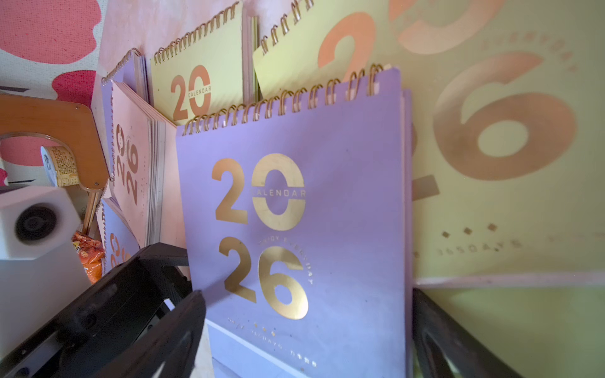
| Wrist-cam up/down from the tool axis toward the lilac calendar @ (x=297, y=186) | up |
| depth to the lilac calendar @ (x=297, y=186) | 9.5cm |
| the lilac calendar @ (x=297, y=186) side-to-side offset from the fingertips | left by 0.4cm |
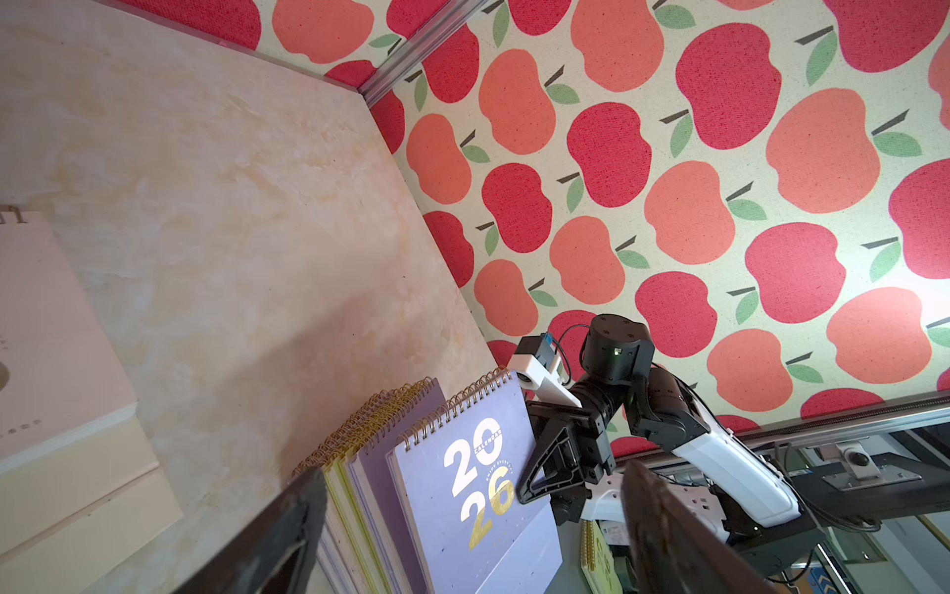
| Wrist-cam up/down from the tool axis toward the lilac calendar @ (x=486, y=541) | down |
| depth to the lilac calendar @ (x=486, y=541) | 28.3cm |
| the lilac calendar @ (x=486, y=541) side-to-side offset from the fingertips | right by 1.5cm |
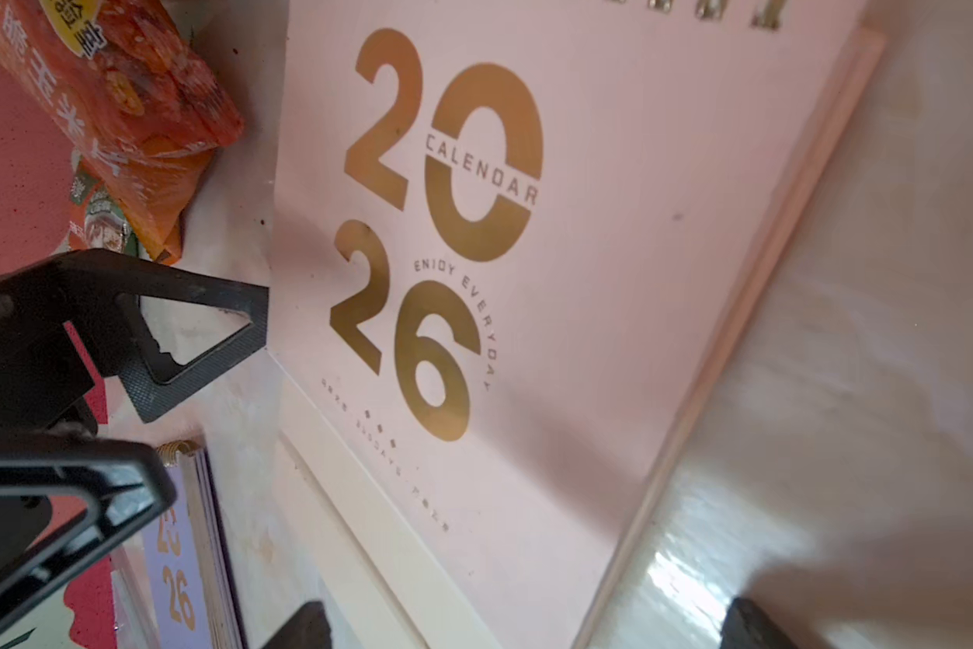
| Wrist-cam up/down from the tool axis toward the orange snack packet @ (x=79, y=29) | up |
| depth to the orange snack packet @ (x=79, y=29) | 19.4cm |
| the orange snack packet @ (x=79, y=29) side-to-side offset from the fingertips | left by 16.6cm |
